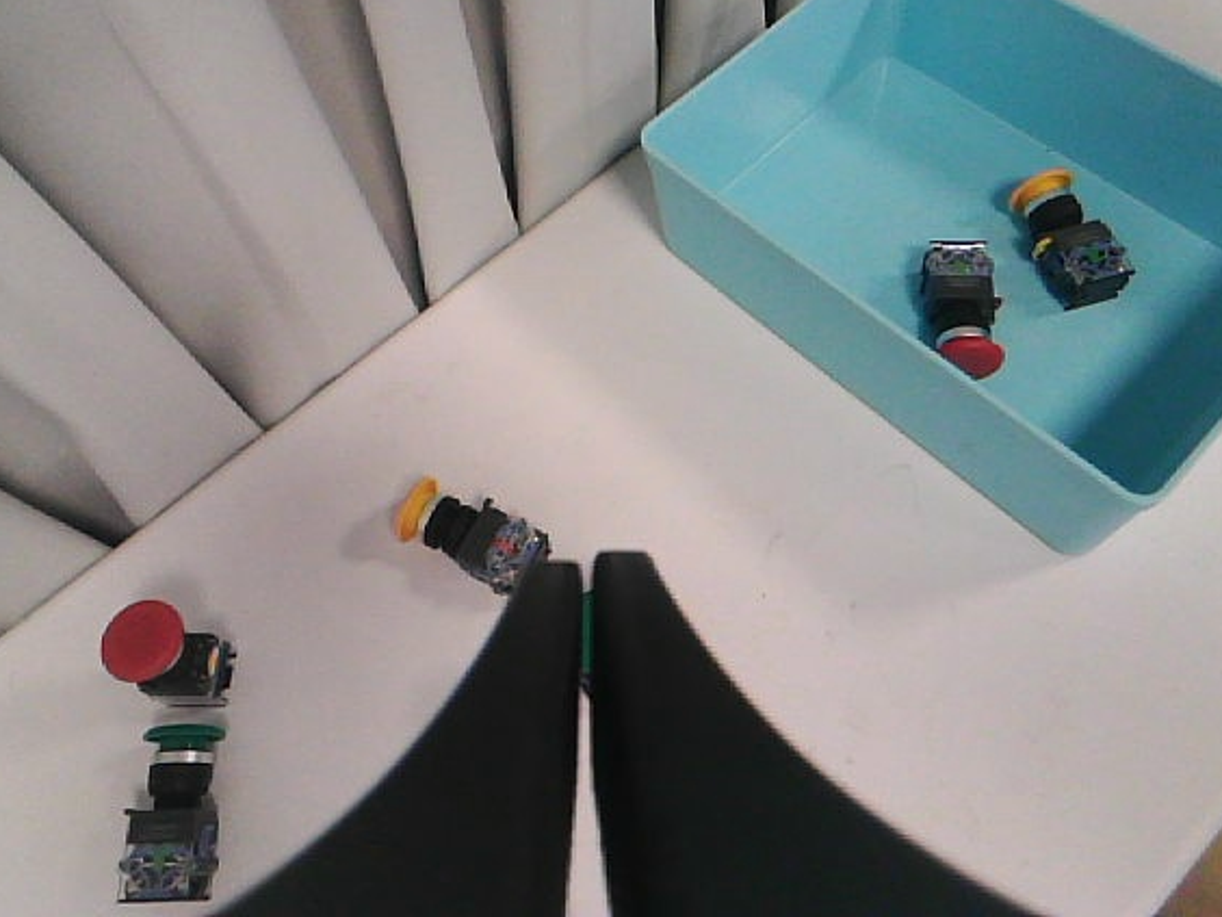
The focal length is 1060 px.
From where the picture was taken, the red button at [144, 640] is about 49.4cm away.
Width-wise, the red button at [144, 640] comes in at 3.7cm.
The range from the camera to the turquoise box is 69.7cm.
